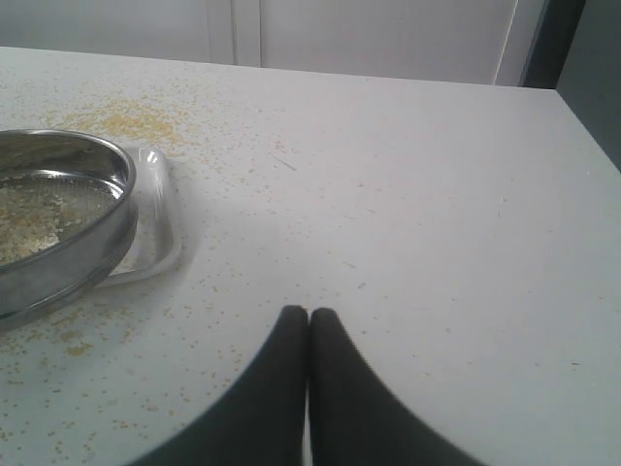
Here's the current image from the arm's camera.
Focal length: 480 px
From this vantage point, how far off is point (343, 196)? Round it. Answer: Approximately 0.45 m
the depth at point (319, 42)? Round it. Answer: Approximately 1.00 m
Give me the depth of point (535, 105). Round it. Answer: Approximately 0.63 m
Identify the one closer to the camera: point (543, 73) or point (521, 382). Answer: Point (521, 382)
